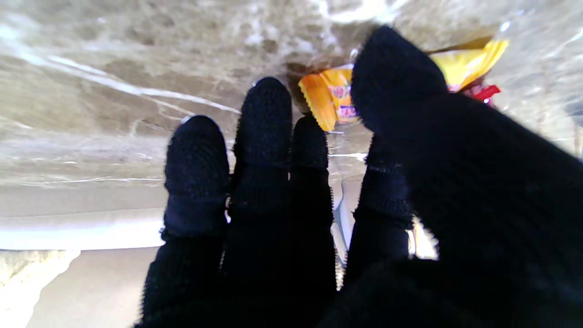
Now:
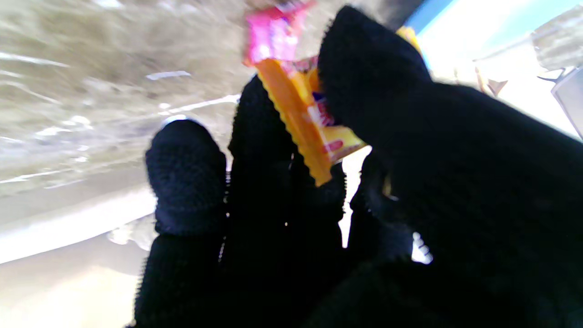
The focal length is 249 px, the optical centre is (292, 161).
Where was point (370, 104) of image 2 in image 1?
on the gripper
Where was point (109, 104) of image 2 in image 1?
hidden
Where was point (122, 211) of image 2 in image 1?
hidden
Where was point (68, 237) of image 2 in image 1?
[144, 239]
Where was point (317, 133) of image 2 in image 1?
moved
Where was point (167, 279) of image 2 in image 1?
on the gripper
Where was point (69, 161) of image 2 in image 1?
hidden
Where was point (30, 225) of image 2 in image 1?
[117, 221]
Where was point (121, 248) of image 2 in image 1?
hidden
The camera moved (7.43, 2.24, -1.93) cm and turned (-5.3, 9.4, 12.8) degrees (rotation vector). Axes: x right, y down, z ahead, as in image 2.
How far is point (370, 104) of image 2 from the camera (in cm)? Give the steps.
Same point in image 1: it moves with the camera, so can't triangulate
Depth ≈ 6.5 cm
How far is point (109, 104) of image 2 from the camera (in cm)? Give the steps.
Same point in image 1: hidden, so can't triangulate
Depth ≈ 18.1 cm
